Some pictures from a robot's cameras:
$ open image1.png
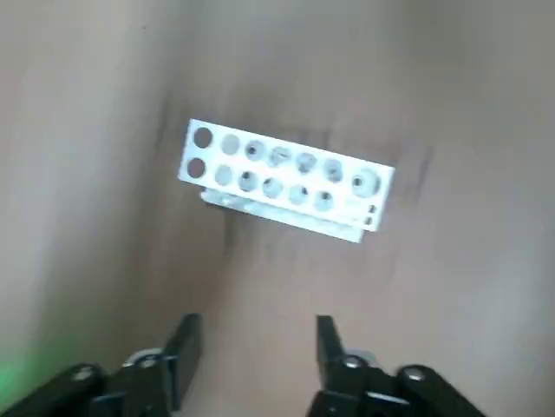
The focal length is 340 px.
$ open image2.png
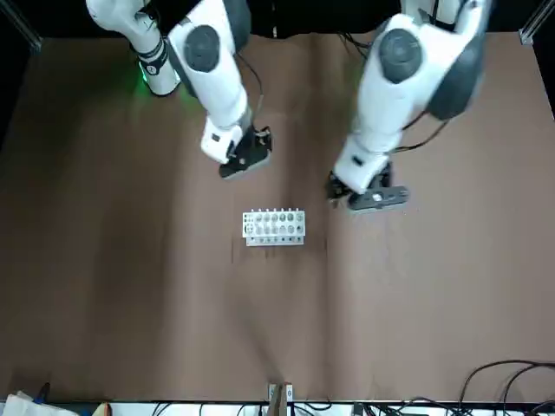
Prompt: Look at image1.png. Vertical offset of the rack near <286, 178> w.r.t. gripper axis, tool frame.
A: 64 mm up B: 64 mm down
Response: A

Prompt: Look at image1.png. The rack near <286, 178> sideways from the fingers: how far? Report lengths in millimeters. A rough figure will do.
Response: 16 mm to the right

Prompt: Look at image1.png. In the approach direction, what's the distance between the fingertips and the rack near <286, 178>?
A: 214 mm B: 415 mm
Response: A

